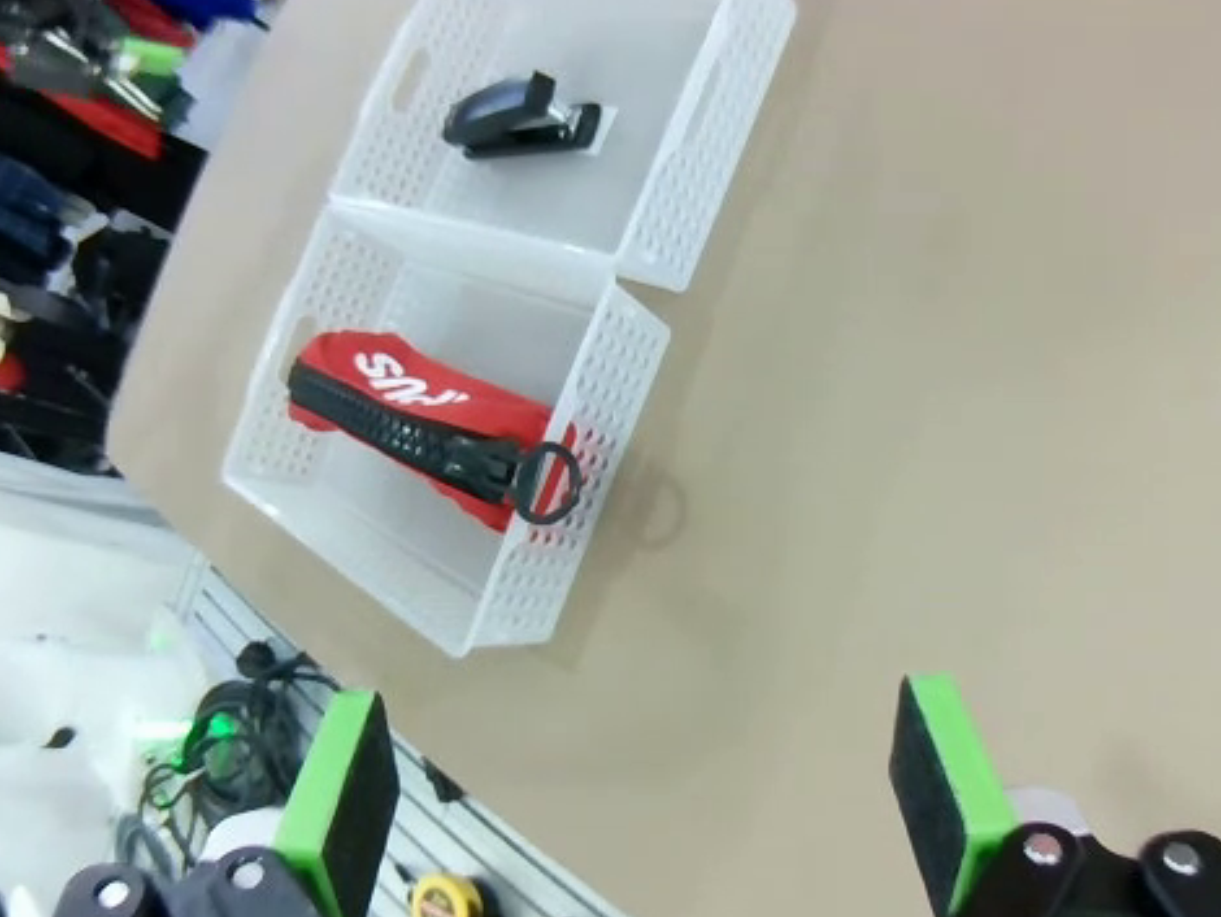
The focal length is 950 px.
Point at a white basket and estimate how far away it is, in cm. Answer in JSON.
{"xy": [388, 523], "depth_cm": 62.8}
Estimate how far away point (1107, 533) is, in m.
0.366
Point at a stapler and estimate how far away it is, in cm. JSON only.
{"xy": [510, 120], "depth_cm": 58.8}
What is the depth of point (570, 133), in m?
0.591
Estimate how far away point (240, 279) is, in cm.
83.5
